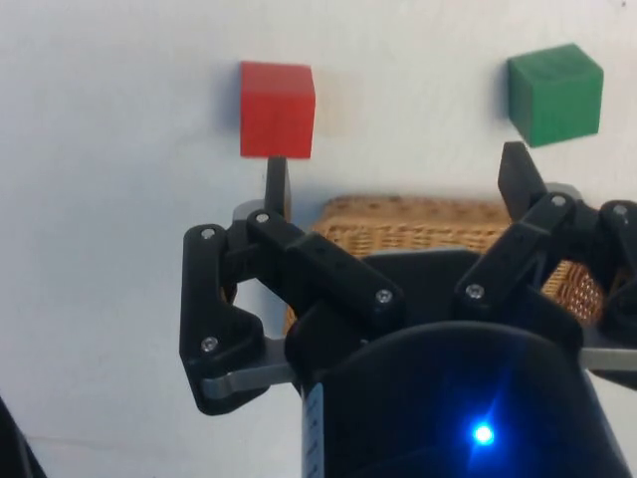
Relative to the camera, the red cube at 279,110 sits at a depth of 40.2 cm.
The green cube at 555,93 has a depth from the camera of 41.1 cm.
As far as I can tell, the spot at pixel 371,97 is 45.6 cm from the camera.
The distance between the lens and the spot at pixel 361,55 is 43.6 cm.
